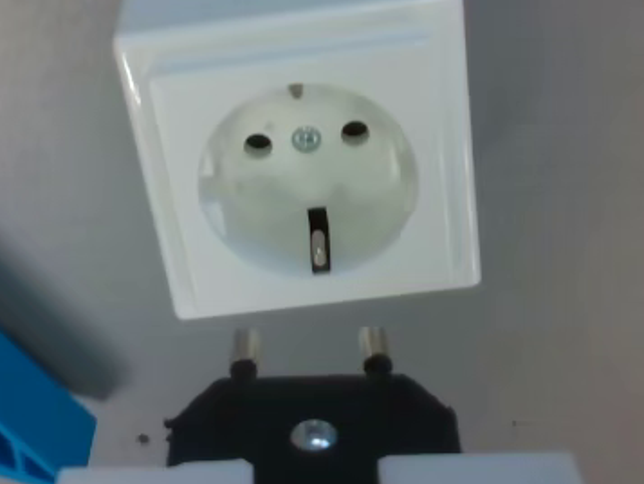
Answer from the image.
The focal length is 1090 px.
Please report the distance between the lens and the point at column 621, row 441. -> The z-distance from the camera to the point at column 621, row 441 is 30.1 cm.
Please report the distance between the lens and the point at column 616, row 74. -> The z-distance from the camera to the point at column 616, row 74 is 24.3 cm.
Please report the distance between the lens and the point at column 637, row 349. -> The z-distance from the camera to the point at column 637, row 349 is 28.4 cm.
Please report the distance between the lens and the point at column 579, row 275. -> The z-distance from the camera to the point at column 579, row 275 is 27.1 cm.
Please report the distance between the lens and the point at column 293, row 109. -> The z-distance from the camera to the point at column 293, row 109 is 20.7 cm.
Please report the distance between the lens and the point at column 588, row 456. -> The z-distance from the camera to the point at column 588, row 456 is 30.3 cm.
